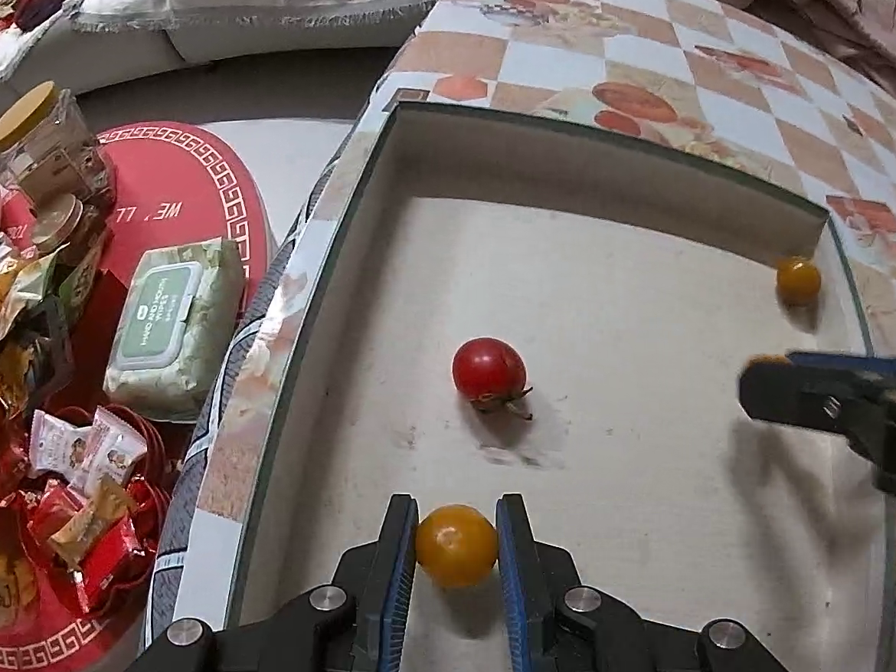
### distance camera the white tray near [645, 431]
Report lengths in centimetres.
Roughly 15.2 centimetres from the viewpoint.

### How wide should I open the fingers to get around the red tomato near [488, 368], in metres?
0.024 metres wide.

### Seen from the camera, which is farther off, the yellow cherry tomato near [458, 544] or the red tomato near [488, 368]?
That would be the red tomato.

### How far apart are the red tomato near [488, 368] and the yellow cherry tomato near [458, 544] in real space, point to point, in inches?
About 2.1 inches.

